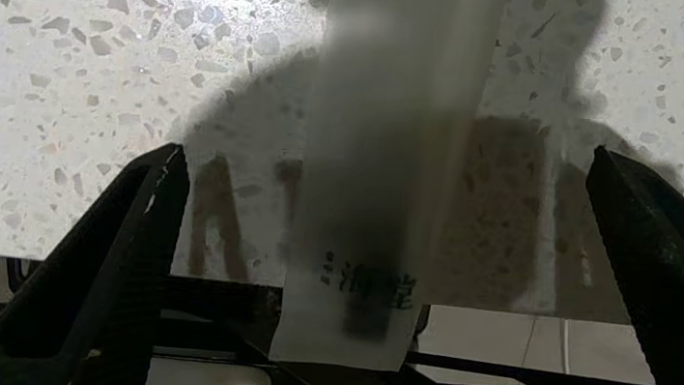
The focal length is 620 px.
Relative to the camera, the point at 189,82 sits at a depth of 14.8 centimeters.
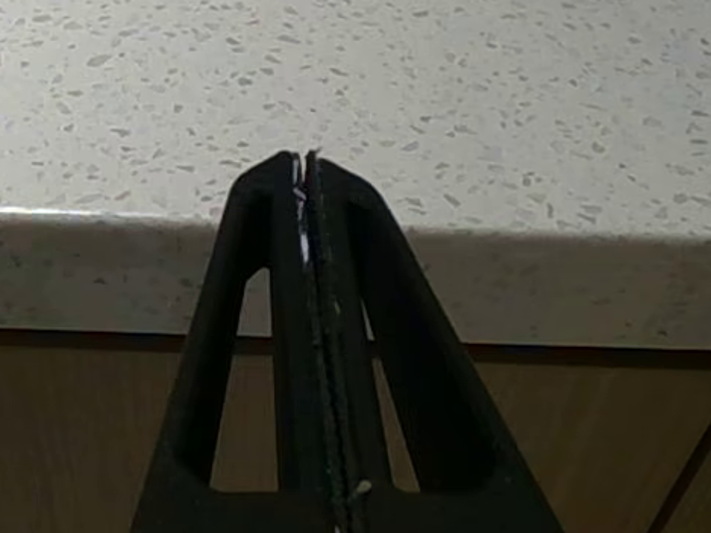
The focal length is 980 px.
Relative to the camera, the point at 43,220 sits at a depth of 21.5 centimeters.
